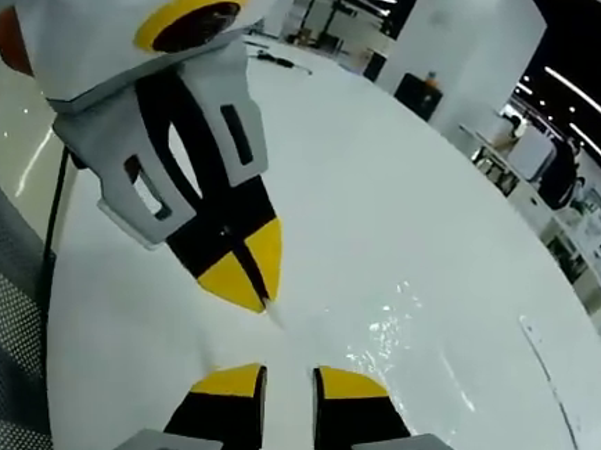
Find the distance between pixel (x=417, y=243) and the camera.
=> 0.393 meters.
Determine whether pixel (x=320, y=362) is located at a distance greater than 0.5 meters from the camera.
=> No.
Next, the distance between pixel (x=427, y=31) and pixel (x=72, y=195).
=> 3.065 meters.
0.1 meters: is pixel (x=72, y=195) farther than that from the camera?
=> Yes.
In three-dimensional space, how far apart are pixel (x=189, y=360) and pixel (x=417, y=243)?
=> 0.334 meters.
